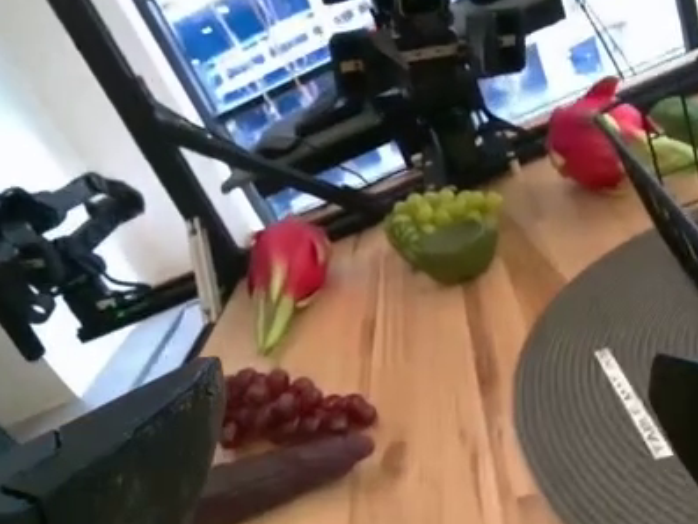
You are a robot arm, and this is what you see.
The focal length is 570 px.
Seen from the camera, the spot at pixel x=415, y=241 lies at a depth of 59 cm.
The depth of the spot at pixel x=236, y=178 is 88 cm.
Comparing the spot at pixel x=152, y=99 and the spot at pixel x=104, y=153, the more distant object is the spot at pixel x=104, y=153.
